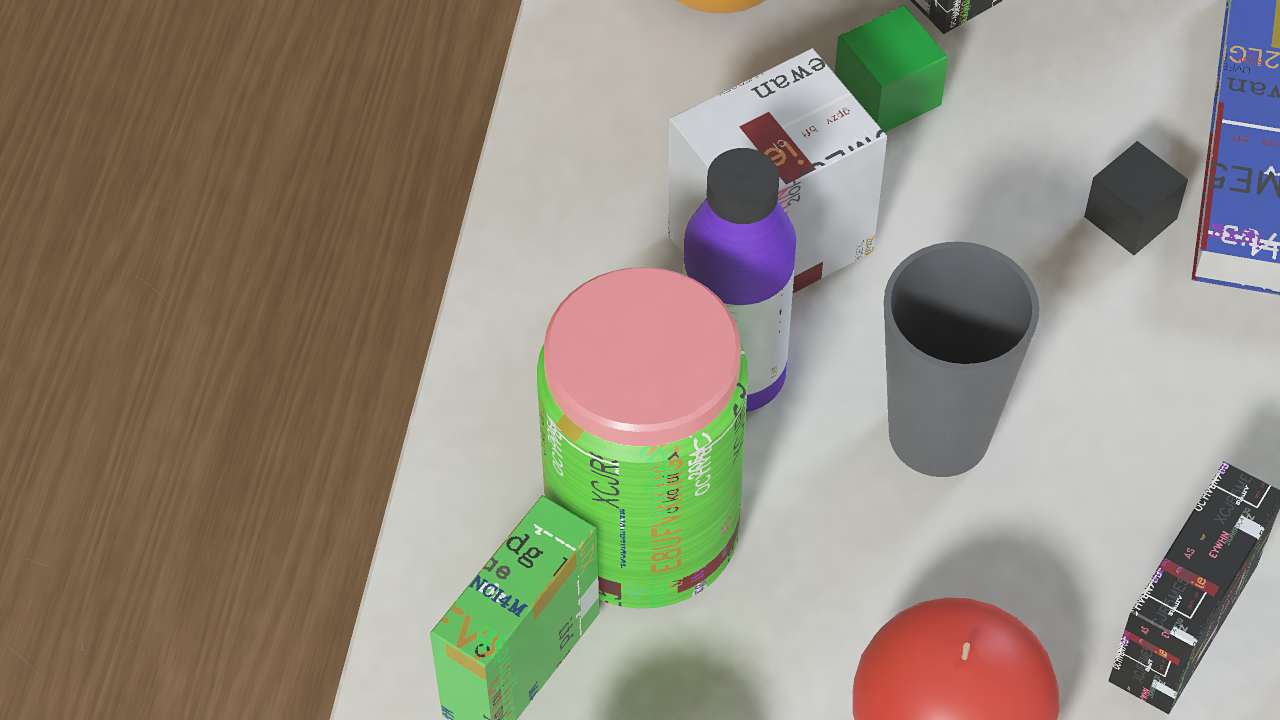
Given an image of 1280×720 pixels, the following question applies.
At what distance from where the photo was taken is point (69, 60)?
90.15 inches

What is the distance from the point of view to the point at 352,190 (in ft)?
7.264

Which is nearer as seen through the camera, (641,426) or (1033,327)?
(641,426)

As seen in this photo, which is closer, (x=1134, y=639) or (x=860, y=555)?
(x=1134, y=639)

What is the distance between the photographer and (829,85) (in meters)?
1.217

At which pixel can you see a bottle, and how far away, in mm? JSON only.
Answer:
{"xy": [747, 261], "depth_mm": 1136}

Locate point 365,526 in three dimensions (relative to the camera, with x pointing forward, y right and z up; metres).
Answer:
(2.041, -0.208, -0.126)

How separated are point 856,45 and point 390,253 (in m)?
0.936

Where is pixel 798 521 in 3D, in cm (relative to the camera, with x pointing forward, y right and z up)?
(119.8, 7.0, -7.2)

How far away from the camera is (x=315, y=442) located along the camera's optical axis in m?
2.082

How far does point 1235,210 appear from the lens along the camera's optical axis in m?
1.259

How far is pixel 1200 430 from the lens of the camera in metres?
1.223

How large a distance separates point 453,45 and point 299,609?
21.59 inches

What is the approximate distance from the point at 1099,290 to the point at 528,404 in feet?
0.898

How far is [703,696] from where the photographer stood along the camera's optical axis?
1.152 metres

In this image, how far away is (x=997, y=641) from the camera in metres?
1.081

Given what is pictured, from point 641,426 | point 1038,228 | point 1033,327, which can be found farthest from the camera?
point 1038,228

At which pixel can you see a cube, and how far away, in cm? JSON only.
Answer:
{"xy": [1135, 198], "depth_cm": 125.6}

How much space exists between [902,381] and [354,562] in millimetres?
943
